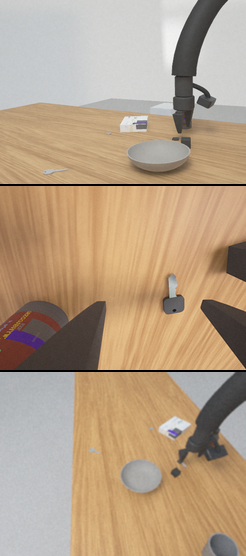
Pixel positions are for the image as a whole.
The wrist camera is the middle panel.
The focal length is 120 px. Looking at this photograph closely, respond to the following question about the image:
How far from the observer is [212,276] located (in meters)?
0.11

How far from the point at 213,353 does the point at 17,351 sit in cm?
20.9

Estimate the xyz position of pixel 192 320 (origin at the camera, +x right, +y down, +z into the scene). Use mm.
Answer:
(77, 47, 131)

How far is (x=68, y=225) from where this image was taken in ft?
0.29

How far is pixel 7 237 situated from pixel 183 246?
0.14 metres

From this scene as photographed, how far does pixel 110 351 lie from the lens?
14.9cm

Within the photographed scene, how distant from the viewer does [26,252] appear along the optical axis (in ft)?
0.31

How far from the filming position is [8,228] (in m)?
0.09

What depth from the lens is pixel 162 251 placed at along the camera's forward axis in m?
0.10

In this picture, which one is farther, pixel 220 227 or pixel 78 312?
pixel 78 312

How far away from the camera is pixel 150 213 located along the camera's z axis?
0.09 metres

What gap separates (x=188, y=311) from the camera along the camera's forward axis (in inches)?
4.94

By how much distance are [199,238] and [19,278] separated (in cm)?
15.4

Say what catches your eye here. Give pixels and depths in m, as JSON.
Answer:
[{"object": "key", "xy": [173, 298], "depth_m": 0.113}]

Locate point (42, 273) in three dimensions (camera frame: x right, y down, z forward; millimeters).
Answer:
(-69, -4, 103)

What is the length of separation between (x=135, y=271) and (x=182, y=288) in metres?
0.05

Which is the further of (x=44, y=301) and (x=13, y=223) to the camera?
(x=44, y=301)

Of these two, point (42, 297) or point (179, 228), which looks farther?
point (42, 297)
